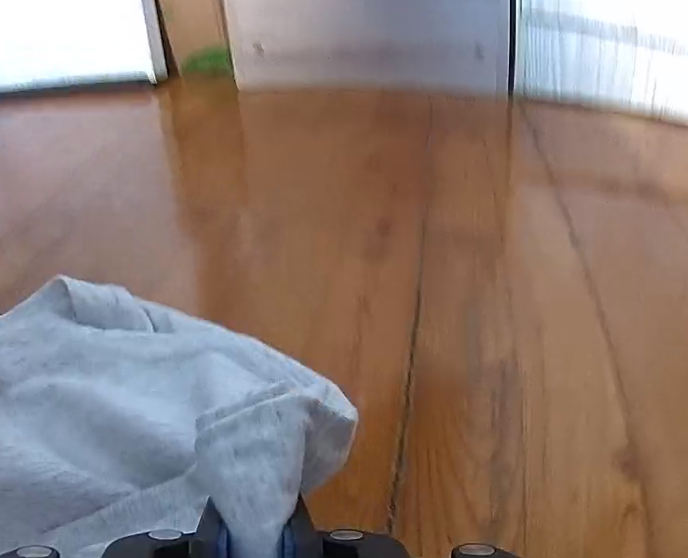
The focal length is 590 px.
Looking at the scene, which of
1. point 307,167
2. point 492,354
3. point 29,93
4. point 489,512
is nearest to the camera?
point 489,512

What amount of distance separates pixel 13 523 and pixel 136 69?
983 mm

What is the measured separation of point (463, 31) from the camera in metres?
0.822

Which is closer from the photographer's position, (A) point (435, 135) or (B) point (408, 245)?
(B) point (408, 245)

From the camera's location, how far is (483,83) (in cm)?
85.5

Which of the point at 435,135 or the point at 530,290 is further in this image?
the point at 435,135

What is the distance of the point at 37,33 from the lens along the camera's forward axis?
1.014m

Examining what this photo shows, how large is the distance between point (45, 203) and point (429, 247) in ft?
1.345

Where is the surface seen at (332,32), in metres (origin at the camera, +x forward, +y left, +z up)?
(0.861, 0.006, 0.380)

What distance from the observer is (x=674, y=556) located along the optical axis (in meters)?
0.240

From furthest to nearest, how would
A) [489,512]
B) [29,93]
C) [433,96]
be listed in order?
[29,93], [433,96], [489,512]

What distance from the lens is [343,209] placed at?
53.6 centimetres

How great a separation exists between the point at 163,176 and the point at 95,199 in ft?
0.255

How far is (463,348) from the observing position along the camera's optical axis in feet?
1.221

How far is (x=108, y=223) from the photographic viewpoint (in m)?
0.536

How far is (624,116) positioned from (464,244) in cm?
52.9

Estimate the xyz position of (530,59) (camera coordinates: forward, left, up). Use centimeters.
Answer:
(83.0, -28.8, 33.7)

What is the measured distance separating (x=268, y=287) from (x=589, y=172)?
40.4 cm

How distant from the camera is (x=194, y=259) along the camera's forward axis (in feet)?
1.548

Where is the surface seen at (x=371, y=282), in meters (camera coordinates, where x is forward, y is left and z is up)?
(0.437, -0.020, -0.002)

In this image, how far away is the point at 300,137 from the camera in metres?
0.703

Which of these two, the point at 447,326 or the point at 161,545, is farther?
the point at 447,326

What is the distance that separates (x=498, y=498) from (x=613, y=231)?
324 millimetres
